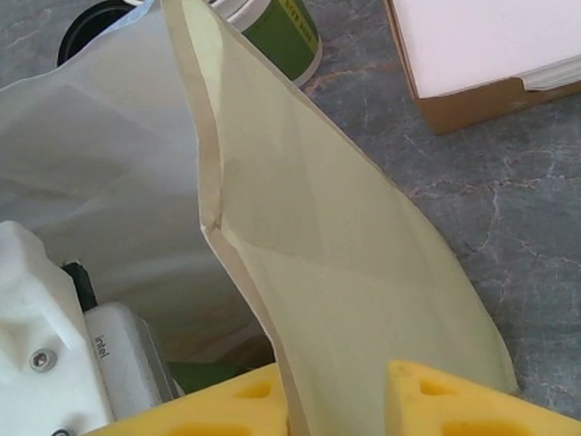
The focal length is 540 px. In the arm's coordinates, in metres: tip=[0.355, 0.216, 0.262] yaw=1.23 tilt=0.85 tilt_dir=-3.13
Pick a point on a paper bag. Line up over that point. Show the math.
Paper bag: at (354, 285)
Where the gripper would land: (345, 384)
Offset right in the image ≈ -0.007 m
Offset up in the image ≈ 0.020 m
Image right, in the arm's axes = (cos(yaw), sin(yaw)) = (cos(1.23), sin(1.23)) = (0.334, 0.942)
Image up, in the arm's axes = (-sin(yaw), cos(yaw)) = (-0.942, 0.334)
Move = offset right * image right + offset up * image up = -0.007 * (0.334, 0.942) + 0.020 * (-0.942, 0.334) = (-0.021, 0.000) m
Target = tip + move = (0.355, 0.216) + (-0.021, 0.000) = (0.334, 0.216) m
Length of the move = sqrt((-0.021)^2 + 0.000^2) = 0.021 m
Lined up to begin with (within 0.02 m)? 0.021 >= 0.02, so no
